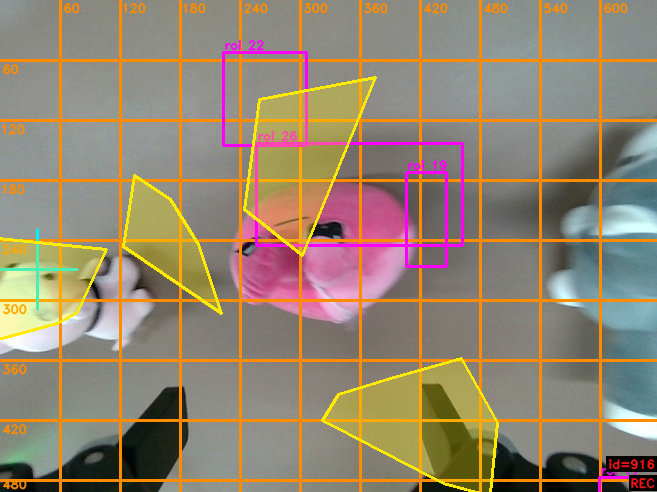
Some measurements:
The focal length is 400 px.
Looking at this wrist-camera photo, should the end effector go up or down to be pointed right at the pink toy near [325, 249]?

up

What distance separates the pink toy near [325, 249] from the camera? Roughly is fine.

29 cm

